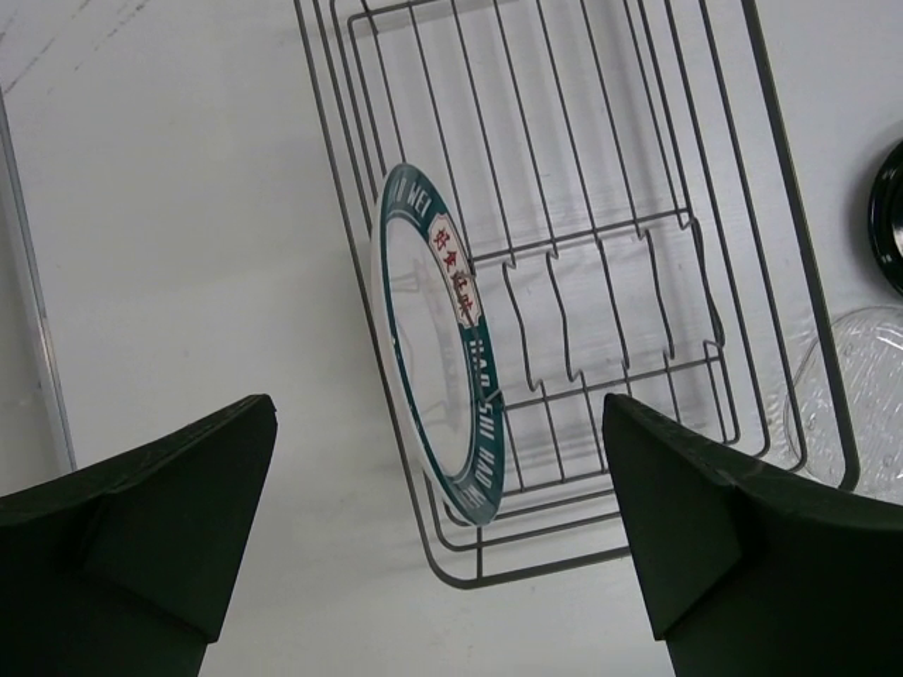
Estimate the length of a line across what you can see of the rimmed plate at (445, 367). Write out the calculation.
True size ≈ 17.9 cm
Opposite edges: (396, 165), (473, 524)
Apparent size = sqrt((473 - 396)^2 + (524 - 165)^2) = 367 px
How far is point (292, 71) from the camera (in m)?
0.414
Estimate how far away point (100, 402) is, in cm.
42.0
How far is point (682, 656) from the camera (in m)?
0.099
